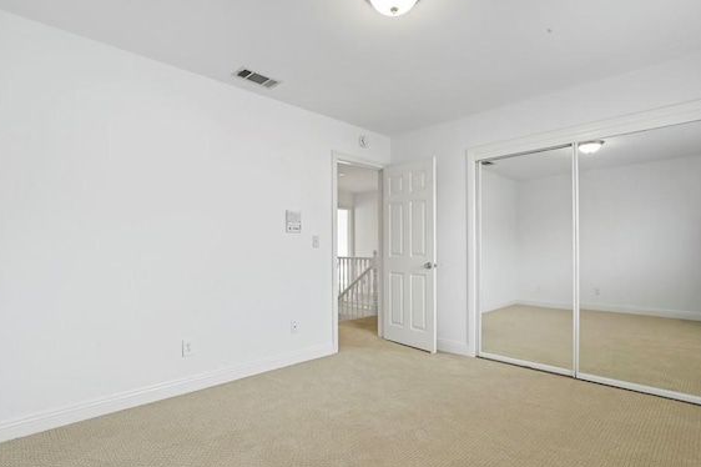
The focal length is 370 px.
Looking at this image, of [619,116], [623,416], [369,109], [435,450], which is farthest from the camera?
[369,109]

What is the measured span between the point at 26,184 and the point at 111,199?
0.44 m

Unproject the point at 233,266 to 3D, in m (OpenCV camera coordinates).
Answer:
(-1.01, 0.29, 3.26)

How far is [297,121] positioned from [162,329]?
88.6 inches

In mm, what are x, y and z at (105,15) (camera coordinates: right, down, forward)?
(-1477, -1311, 2344)

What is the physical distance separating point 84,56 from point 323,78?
65.0 inches

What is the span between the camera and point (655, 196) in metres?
3.02

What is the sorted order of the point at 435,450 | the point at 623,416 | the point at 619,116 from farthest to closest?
the point at 619,116 → the point at 623,416 → the point at 435,450

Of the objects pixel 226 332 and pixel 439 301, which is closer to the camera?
pixel 226 332

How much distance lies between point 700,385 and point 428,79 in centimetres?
313

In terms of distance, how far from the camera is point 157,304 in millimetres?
2825

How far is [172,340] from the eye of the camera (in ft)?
9.50

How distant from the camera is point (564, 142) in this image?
3.33 meters

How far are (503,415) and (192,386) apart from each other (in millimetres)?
2344

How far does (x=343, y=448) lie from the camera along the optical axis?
2066 millimetres

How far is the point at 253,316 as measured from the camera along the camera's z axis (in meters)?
3.37

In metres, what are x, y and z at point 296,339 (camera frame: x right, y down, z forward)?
(-0.53, 1.05, 3.68)

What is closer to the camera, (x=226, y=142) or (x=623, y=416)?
(x=623, y=416)

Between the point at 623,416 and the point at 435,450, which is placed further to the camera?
the point at 623,416

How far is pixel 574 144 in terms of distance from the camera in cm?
329

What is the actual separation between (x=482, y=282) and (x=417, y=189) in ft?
4.11

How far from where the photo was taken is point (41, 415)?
7.64 feet

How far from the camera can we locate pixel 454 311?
404 cm
